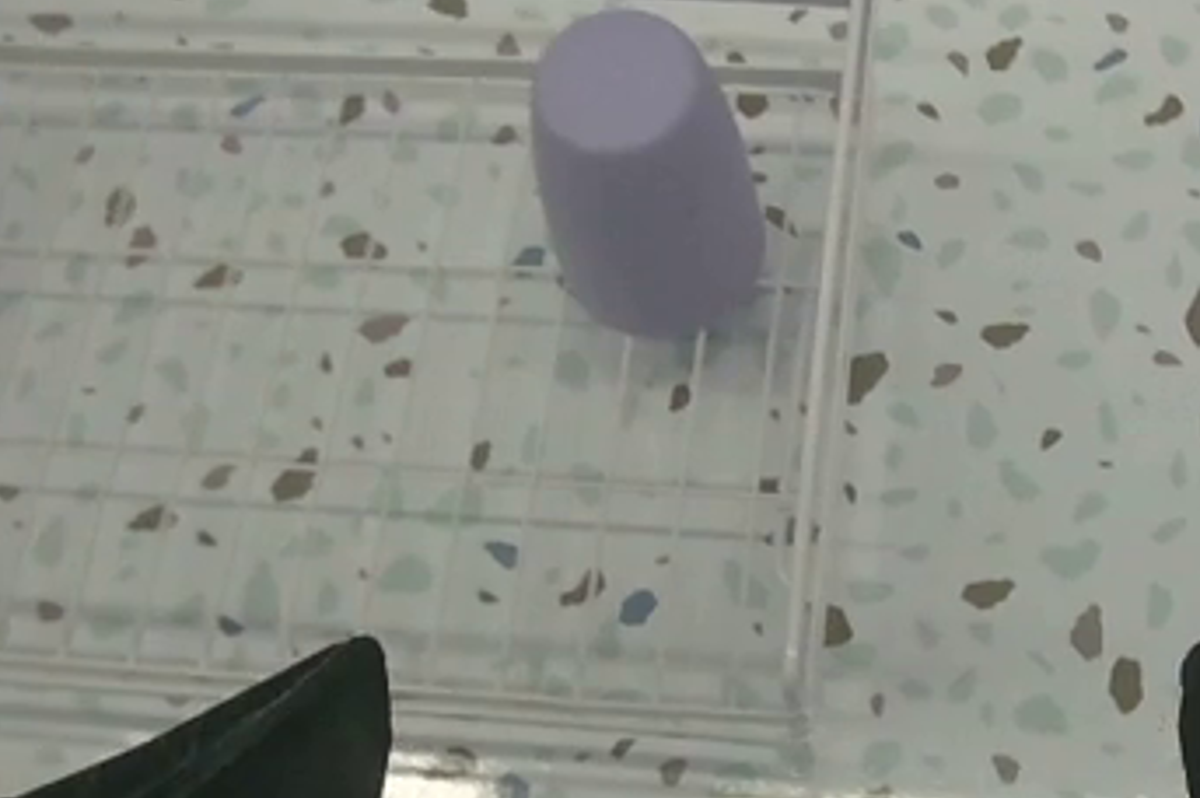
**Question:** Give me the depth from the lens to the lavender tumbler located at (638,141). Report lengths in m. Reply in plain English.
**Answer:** The camera's distance to the lavender tumbler located at (638,141) comes out to 0.412m.

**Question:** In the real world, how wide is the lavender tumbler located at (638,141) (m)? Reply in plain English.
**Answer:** The estimated width of the lavender tumbler located at (638,141) is 0.065m.

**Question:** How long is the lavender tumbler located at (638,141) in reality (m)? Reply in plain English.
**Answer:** The longest measurement of the lavender tumbler located at (638,141) is around 0.114m.

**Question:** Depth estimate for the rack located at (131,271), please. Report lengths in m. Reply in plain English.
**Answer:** The rack located at (131,271) sits 0.580m from the camera.

